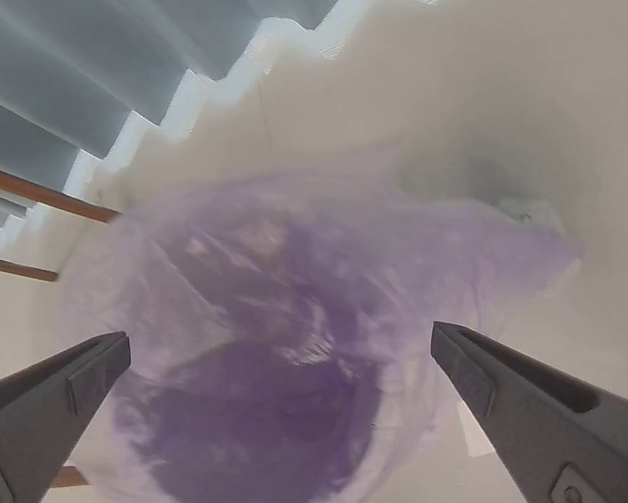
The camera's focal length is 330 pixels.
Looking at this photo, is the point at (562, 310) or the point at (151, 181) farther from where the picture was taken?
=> The point at (151, 181)
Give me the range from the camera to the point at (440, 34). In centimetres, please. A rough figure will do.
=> 42 centimeters
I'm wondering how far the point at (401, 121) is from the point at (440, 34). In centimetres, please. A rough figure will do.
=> 17 centimeters
